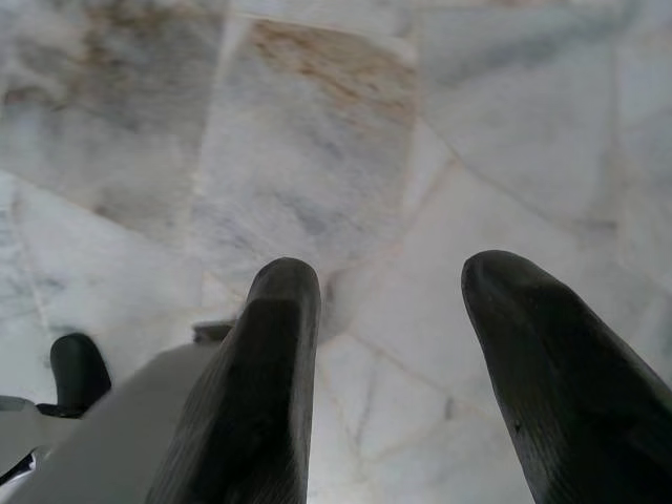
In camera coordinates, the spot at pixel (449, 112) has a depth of 0.660 m.
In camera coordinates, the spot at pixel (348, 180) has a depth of 0.650 m.
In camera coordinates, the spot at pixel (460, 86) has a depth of 0.662 m.
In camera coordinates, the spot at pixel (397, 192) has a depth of 0.654 m.
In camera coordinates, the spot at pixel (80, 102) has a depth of 0.636 m.
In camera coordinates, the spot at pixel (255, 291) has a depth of 0.087 m.
